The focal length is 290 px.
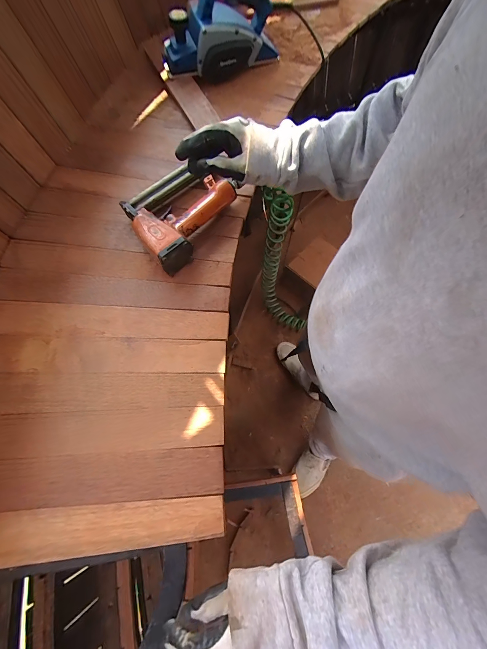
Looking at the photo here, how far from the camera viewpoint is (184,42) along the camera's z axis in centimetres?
66.1

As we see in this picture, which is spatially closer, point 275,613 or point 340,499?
point 275,613

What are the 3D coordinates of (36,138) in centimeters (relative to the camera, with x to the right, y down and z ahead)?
(-40.9, -36.7, 57.7)

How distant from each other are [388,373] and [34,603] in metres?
0.781

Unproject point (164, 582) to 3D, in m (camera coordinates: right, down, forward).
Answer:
(-0.097, 0.318, 0.359)

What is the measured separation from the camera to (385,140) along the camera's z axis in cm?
38.1

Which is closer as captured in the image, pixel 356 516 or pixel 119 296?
pixel 119 296

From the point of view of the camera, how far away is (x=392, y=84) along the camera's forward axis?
369mm

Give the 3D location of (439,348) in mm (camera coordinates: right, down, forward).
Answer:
(126, 16, 188)

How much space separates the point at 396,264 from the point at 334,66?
5.235ft

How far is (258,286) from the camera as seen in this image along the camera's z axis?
1342mm

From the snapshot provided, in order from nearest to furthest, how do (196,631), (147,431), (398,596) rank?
(398,596), (196,631), (147,431)

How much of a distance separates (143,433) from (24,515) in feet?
0.579

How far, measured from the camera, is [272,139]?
0.408m

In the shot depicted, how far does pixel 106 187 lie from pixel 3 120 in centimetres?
18.7

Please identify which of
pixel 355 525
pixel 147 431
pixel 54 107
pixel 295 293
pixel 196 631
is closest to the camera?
pixel 196 631

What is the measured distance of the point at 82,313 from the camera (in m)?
0.490

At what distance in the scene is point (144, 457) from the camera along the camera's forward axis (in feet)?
1.332

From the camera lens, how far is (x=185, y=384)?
1.451 ft

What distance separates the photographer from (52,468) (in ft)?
1.326

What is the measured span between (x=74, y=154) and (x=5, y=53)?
0.557ft

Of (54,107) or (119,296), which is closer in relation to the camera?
(119,296)

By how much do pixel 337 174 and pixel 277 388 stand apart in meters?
0.989
